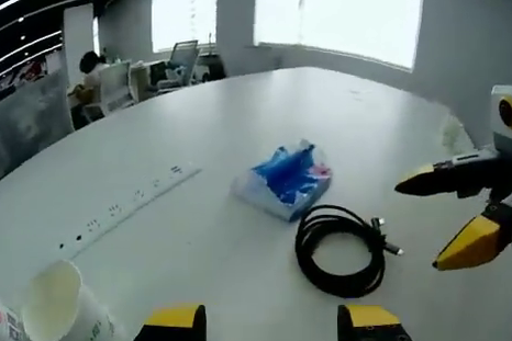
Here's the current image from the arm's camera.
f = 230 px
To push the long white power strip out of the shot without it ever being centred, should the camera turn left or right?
right
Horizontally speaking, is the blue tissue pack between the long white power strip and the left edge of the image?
no
